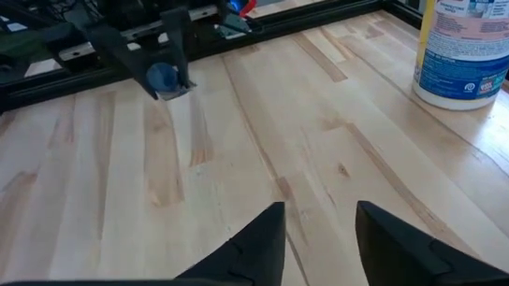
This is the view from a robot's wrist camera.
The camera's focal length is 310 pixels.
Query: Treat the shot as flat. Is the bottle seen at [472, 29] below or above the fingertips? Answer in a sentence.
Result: The bottle seen at [472, 29] appears above the fingertips in the shot.
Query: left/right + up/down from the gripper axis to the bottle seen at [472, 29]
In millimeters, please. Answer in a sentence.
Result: Aligning the claw with the bottle seen at [472, 29] in gripper coordinates takes 168 mm to the right and 78 mm up.
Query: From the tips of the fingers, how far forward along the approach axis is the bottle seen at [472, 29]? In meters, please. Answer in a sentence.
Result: The axial distance from the jaws to the bottle seen at [472, 29] is 0.243 m.
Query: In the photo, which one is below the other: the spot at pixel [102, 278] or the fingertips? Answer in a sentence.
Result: In the photo, the spot at pixel [102, 278] is below the fingertips.
